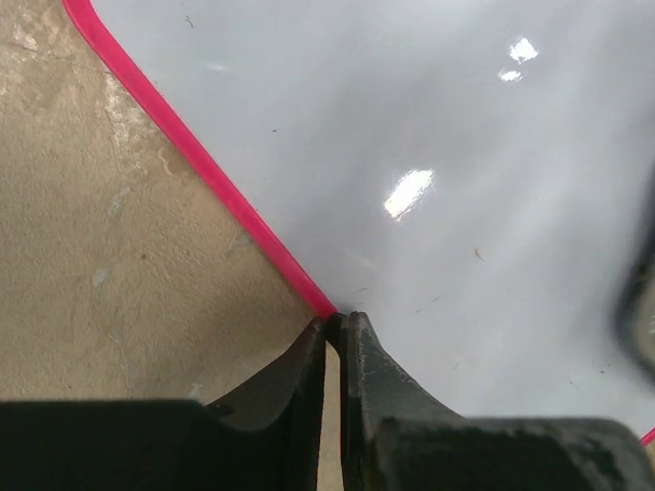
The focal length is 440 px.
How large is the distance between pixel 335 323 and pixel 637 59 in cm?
14.2

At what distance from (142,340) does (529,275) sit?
0.137m

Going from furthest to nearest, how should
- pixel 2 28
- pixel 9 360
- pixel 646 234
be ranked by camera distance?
pixel 646 234 > pixel 9 360 > pixel 2 28

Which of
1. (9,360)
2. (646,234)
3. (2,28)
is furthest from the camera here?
(646,234)

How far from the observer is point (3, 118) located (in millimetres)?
114

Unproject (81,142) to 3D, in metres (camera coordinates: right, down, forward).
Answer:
(-0.064, -0.027, 0.120)

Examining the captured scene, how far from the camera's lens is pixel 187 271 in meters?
0.135

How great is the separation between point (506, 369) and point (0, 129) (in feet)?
0.601

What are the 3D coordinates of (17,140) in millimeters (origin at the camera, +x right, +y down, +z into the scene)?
(-77, -26, 116)

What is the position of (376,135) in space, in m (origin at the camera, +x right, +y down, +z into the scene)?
(0.015, -0.034, 0.134)

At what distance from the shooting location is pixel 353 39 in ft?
0.410

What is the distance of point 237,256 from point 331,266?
0.029 meters

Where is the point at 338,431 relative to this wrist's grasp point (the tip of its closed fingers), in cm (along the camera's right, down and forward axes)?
(0.0, 4.4, 1.6)

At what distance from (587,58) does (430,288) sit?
0.314ft

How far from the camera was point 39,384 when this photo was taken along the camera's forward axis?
5.32 inches

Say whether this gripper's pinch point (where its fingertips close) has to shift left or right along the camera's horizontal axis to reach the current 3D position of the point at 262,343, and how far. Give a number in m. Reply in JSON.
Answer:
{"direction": "left", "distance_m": 0.026}

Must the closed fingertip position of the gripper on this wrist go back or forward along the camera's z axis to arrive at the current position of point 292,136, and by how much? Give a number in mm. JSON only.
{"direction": "back", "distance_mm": 19}

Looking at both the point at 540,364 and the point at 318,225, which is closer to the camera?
the point at 318,225

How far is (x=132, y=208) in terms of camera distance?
0.127 m

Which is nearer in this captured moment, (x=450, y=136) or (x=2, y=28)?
(x=2, y=28)

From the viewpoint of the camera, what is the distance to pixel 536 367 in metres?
0.178

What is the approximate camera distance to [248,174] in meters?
0.130

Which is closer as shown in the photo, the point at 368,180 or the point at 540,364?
the point at 368,180

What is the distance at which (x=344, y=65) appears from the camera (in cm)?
12.6

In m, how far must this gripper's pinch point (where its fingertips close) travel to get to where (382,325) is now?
0.017

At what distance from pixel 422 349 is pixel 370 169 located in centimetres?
7.0

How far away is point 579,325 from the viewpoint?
177 millimetres
